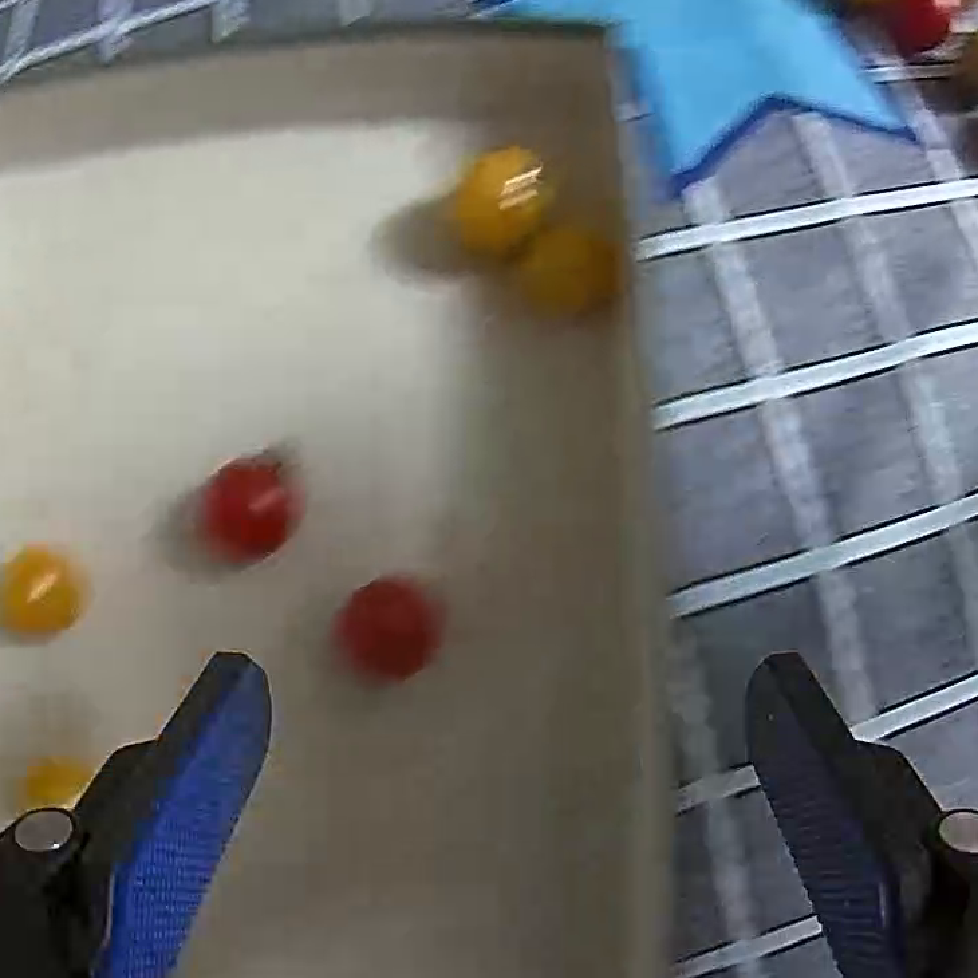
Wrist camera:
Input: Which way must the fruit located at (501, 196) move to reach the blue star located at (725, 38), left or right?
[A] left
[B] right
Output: B
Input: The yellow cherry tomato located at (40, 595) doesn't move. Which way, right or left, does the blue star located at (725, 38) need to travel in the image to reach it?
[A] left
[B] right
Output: A
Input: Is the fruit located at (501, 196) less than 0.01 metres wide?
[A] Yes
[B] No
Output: B
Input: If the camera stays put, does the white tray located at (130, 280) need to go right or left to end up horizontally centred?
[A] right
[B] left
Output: A
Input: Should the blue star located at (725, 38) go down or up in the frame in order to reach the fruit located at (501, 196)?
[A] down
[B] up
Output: A
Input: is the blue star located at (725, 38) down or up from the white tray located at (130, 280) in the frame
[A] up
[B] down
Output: A
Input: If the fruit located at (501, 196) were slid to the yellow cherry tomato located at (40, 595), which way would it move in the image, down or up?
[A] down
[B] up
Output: A
